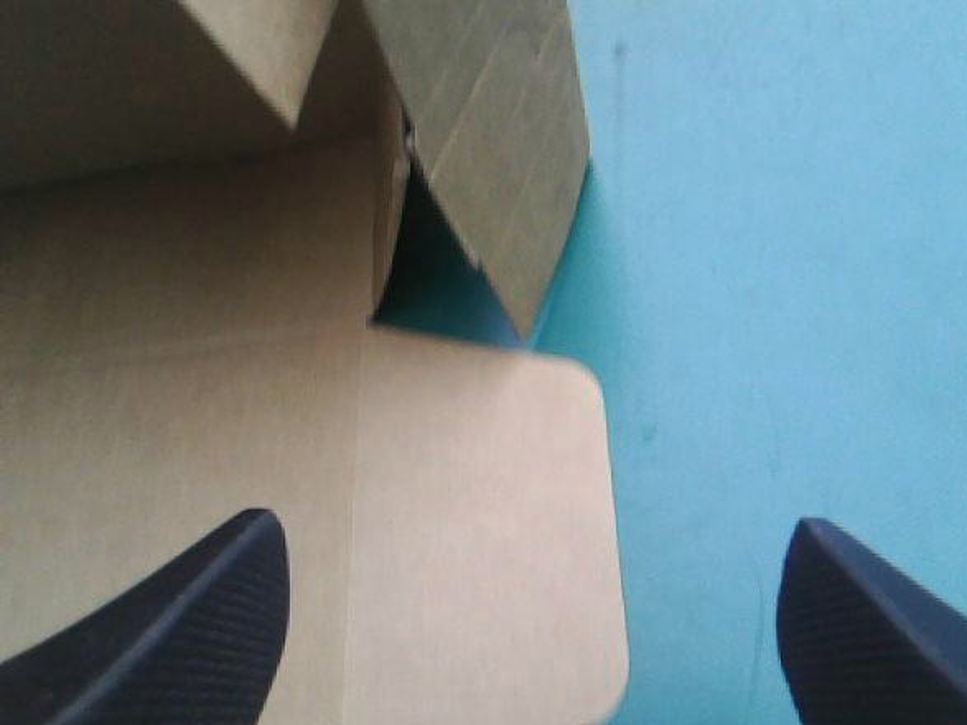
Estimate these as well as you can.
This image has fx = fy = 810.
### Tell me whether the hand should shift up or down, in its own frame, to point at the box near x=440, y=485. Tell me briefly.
Go down.

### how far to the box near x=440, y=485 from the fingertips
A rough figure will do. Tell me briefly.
I estimate 19 cm.

